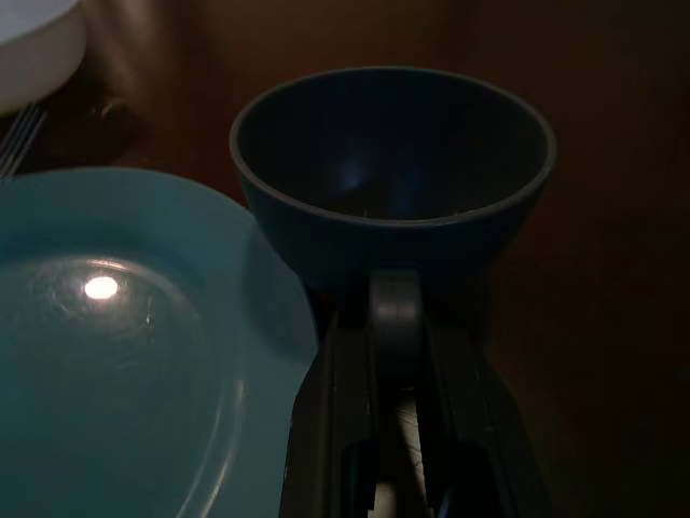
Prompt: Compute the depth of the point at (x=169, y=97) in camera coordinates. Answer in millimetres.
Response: I'd estimate 290 mm.

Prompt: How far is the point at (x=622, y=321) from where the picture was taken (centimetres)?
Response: Around 17.6 cm.

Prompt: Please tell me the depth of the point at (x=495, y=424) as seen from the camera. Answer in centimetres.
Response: Roughly 6.8 cm.

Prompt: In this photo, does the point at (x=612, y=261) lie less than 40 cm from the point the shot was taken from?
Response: Yes

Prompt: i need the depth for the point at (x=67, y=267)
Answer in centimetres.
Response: About 18.1 cm.

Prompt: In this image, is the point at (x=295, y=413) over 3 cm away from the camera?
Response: Yes

